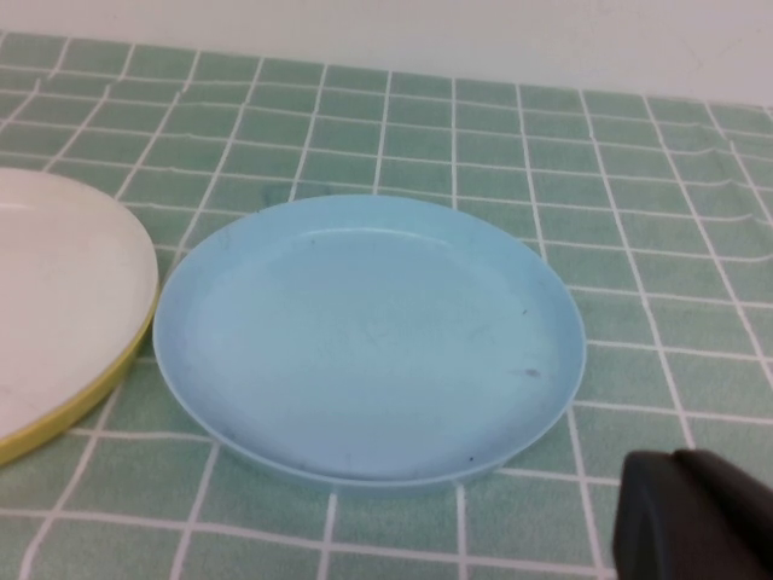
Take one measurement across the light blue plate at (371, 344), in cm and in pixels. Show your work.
True span ≈ 18.6 cm
Opposite edges: (158, 306), (579, 383)
Apparent span = √((579 - 158)² + (383 - 306)²) = 428 px
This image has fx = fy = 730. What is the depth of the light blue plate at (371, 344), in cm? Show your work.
Distance = focal length × true span / apparent span = 730 × 18.6 / 428 = 31.7 cm
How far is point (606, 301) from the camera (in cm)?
38.3
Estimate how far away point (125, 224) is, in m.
0.376
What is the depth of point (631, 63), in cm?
58.3
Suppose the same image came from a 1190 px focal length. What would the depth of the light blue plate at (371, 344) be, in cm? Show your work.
Distance = focal length × true span / apparent span = 1190 × 18.6 / 428 = 51.7 cm
